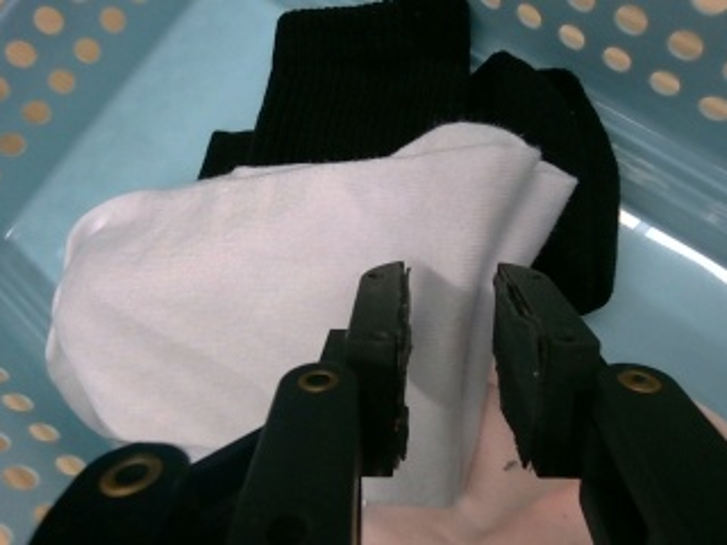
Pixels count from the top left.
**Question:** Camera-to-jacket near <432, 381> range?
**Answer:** Not in view.

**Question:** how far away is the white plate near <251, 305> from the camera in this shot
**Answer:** No white plate in this image.

**Question:** Give the pixel coordinates of a black sock.
**Answer:** <360, 78>

